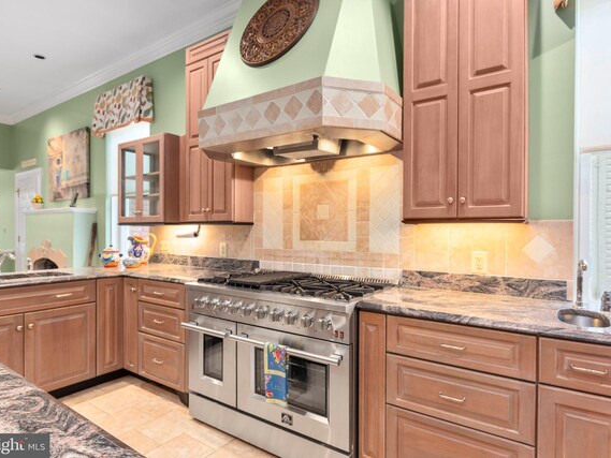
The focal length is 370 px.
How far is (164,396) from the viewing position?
306 centimetres

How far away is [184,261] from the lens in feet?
12.4

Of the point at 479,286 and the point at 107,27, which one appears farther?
the point at 107,27

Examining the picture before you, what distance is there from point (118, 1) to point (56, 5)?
1.99ft

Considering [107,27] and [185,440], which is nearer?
[185,440]

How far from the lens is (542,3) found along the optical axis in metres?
1.99

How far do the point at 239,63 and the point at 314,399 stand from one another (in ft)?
7.10

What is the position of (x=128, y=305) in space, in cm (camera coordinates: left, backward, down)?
(152, -327, 66)

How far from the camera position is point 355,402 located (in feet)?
6.48

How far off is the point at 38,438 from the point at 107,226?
4541mm

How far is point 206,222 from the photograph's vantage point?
3199 millimetres

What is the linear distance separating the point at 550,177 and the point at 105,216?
184 inches

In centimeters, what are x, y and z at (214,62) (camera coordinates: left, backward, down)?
(75, -310, -137)

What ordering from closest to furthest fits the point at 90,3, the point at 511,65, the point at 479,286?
the point at 511,65
the point at 479,286
the point at 90,3

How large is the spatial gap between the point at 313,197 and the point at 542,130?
154 cm

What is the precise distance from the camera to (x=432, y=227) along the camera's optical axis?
2.34m

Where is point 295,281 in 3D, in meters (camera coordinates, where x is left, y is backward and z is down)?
(0.06, -2.53, 0.36)

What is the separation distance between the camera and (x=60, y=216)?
487 cm

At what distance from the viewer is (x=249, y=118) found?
90.4 inches

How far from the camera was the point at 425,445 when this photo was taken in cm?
176

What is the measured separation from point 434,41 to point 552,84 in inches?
26.5

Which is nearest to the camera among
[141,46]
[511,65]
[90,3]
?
[511,65]
